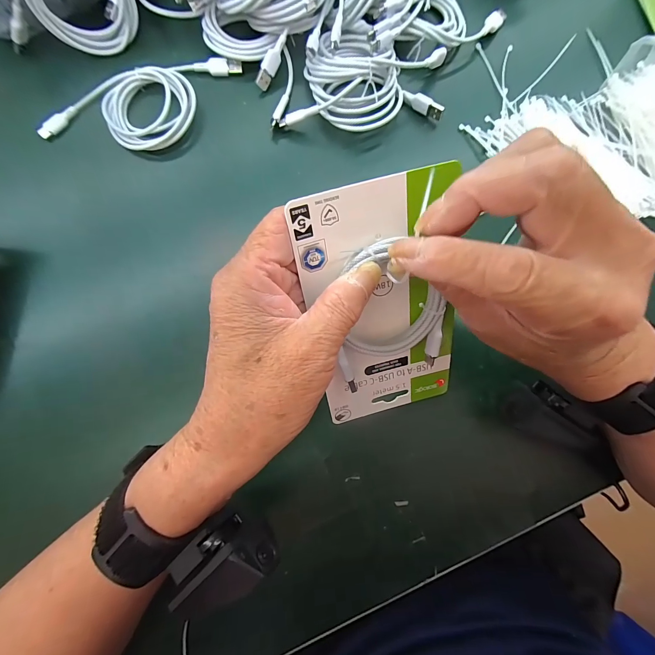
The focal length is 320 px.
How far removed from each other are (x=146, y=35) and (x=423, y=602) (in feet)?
1.928

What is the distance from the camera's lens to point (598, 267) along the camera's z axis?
12.1cm

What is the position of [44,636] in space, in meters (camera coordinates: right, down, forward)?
(-0.141, 0.154, 0.161)

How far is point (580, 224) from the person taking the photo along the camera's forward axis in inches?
4.61

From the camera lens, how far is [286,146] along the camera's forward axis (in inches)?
12.66

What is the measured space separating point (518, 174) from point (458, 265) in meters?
0.037

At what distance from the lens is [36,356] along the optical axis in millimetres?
285

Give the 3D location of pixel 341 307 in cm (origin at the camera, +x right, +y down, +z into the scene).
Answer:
(0.7, -1.0, 16.4)

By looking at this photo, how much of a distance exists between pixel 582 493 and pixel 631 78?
1.219 ft

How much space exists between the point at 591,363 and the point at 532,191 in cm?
12.1

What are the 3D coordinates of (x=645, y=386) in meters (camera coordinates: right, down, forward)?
(0.184, 0.034, 0.187)

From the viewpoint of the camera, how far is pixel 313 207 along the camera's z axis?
0.166 meters

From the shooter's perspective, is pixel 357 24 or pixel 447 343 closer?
pixel 447 343

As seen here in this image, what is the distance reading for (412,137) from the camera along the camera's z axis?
1.069 ft

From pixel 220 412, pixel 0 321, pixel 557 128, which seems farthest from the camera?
pixel 557 128

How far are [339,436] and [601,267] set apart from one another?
20.9 centimetres

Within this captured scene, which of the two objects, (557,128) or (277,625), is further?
(557,128)

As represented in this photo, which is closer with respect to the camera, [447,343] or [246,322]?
[246,322]

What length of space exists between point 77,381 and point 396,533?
307 mm

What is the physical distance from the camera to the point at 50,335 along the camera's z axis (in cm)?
29.1

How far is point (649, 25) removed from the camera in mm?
324

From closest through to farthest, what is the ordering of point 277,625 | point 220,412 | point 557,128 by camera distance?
point 220,412 < point 277,625 < point 557,128

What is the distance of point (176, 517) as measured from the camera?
0.157 m
